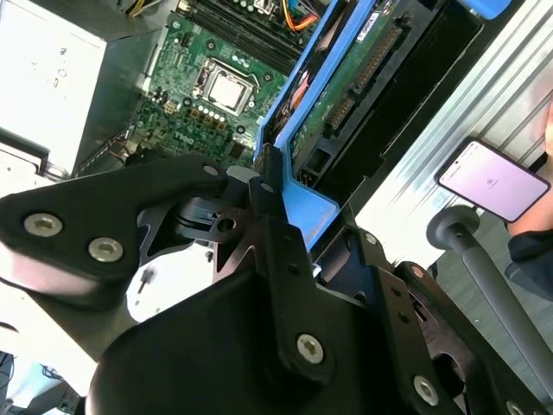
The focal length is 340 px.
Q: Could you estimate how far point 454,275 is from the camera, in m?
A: 1.682
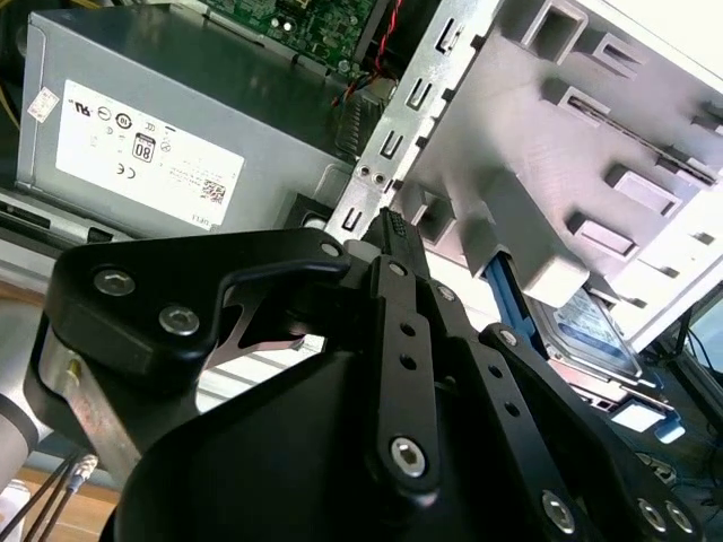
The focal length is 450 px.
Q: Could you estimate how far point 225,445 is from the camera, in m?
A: 0.063
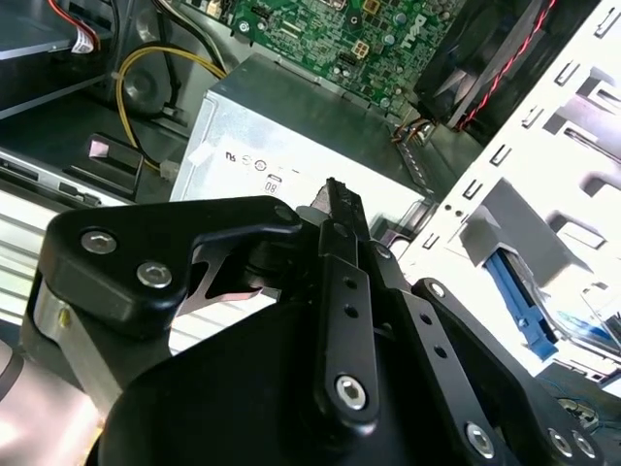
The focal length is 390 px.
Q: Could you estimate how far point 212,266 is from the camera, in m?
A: 0.100
